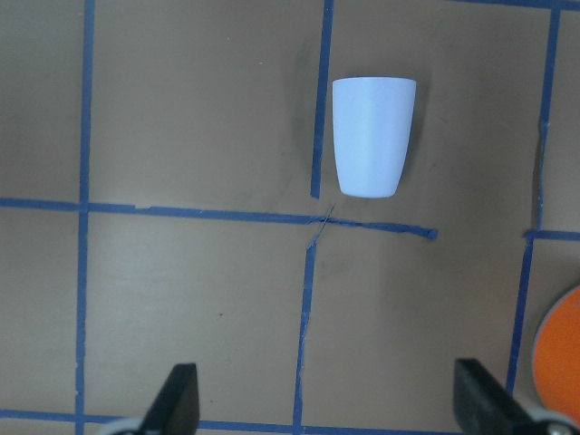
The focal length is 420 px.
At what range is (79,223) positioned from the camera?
1.463 ft

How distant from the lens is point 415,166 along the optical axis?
447 mm

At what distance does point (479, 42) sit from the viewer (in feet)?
1.423

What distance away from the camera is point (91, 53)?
42.9 centimetres

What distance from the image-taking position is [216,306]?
0.458m

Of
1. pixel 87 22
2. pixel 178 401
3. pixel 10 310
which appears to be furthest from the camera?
pixel 10 310

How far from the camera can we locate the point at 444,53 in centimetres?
43.5

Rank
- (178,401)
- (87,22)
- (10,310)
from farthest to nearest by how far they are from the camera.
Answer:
(10,310) → (87,22) → (178,401)

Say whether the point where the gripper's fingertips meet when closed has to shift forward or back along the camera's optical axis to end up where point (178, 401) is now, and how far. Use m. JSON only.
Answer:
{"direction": "back", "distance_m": 0.039}

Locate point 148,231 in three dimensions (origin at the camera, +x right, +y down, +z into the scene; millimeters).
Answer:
(-152, 13, 448)

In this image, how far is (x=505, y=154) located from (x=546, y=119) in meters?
0.056

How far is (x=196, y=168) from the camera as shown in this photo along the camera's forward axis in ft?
1.451

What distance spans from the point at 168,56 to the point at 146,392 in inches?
14.29

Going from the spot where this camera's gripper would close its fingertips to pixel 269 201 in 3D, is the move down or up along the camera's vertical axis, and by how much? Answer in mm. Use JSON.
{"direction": "up", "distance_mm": 76}

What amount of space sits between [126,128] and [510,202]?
41.4 cm

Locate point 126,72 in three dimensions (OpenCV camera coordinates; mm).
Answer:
(-169, -150, 431)

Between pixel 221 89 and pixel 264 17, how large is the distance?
84 mm

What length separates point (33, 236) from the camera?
447 millimetres

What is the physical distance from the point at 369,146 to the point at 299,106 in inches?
3.86

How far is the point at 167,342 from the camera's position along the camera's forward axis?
1.513 feet

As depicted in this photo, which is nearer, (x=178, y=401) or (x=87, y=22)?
(x=178, y=401)

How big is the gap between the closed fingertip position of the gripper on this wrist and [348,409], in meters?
0.353

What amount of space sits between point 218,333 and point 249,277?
0.235 ft

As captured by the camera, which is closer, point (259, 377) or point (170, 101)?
point (170, 101)

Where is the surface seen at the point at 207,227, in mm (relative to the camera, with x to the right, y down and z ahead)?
(-90, 9, 449)

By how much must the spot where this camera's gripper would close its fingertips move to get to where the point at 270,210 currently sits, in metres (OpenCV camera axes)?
(-0.034, -0.067, 0.288)

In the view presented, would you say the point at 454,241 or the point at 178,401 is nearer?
the point at 178,401
